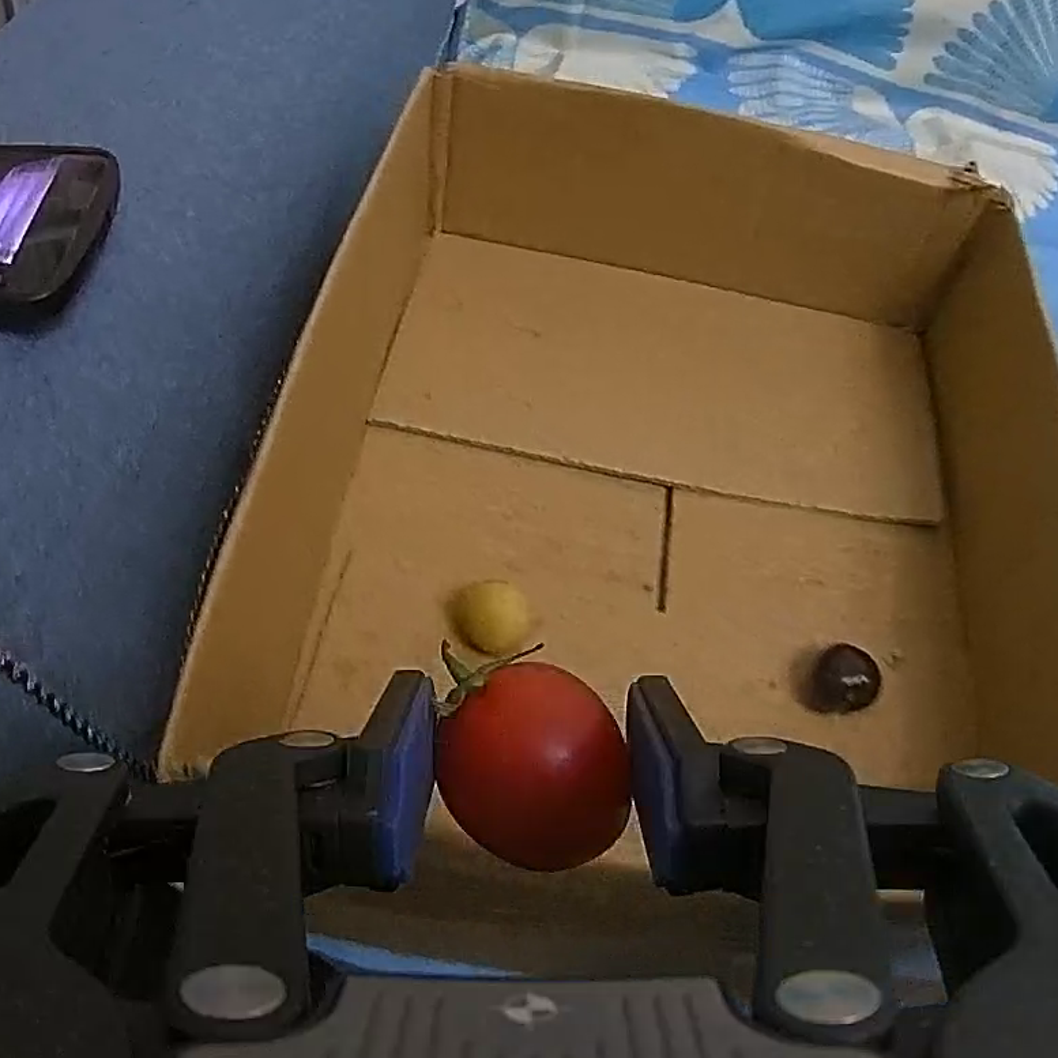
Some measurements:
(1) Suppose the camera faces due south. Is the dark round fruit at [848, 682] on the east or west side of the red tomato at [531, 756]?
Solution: west
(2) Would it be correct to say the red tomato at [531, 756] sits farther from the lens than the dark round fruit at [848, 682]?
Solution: no
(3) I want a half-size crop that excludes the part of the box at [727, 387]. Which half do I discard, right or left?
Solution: right
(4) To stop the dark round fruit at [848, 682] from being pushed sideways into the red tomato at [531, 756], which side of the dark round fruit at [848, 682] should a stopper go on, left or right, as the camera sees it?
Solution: left
